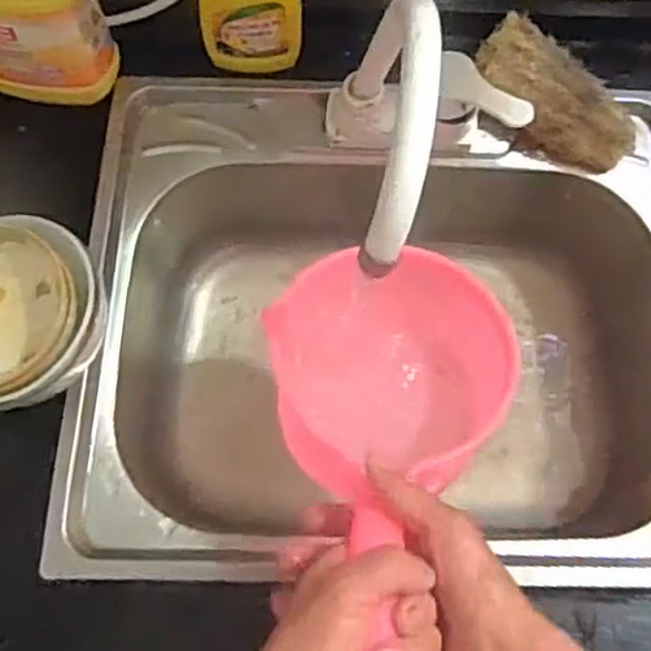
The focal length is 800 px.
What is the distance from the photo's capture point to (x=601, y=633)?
0.61 m

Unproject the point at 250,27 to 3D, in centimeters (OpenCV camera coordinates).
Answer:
(-6.4, -25.8, 65.6)

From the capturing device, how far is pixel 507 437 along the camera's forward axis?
797 millimetres

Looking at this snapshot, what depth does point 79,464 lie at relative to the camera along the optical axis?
24.69 inches

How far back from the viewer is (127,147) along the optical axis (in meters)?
0.69

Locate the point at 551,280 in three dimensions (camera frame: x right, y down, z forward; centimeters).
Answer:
(23.6, -5.2, 83.9)

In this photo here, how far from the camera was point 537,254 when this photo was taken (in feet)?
2.75

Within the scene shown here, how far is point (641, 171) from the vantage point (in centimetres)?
70.8

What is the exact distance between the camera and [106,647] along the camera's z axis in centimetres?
97.3

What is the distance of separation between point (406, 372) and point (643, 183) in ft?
0.96

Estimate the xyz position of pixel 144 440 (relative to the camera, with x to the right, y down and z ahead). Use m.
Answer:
(-0.162, 0.095, 0.756)

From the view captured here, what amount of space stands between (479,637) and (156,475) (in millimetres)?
397

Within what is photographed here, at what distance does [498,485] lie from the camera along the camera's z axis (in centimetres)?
80.0

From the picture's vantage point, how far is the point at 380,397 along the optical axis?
61.3 cm

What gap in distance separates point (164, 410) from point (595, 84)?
1.614ft
